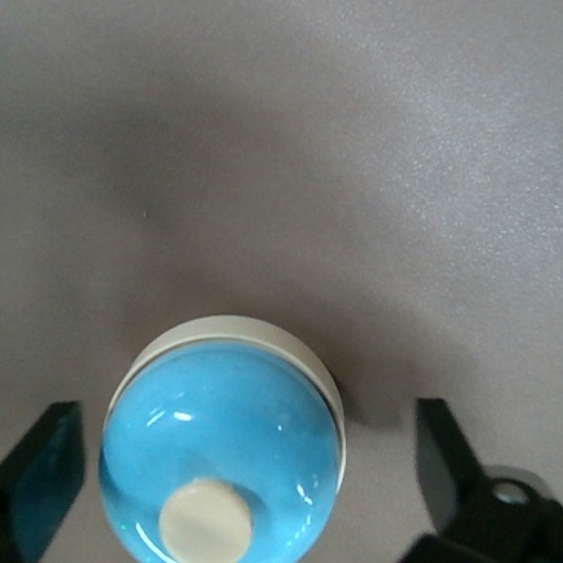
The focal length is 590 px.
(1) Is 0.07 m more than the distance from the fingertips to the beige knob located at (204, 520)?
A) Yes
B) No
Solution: A
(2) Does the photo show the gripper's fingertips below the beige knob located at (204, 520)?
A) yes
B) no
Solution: B
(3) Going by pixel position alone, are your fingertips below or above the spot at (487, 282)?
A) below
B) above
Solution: A
